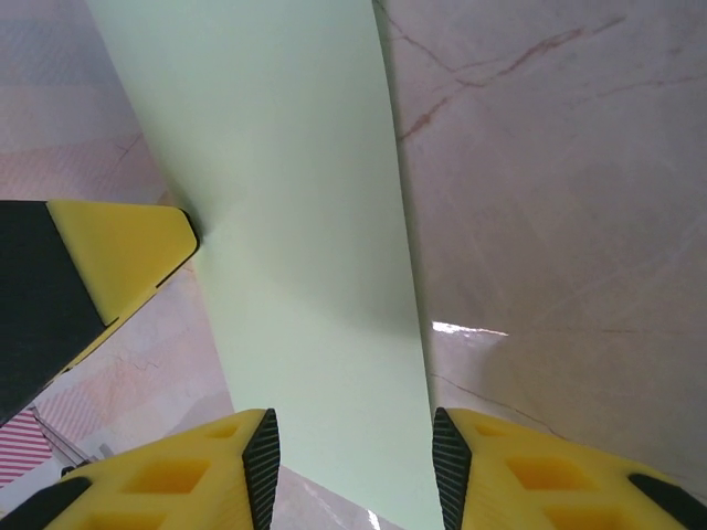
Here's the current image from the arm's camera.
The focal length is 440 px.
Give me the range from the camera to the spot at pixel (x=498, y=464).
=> 6.5 cm.
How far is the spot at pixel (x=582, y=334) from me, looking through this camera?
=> 7.8 cm.
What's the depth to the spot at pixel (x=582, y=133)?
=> 6.7 cm.
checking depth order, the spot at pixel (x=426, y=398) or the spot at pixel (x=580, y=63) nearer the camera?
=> The spot at pixel (x=580, y=63).
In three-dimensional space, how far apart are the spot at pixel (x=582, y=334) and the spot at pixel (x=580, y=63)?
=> 4.5 cm.
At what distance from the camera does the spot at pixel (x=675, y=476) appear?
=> 7.6 cm.
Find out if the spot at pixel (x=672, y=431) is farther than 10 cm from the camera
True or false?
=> False.
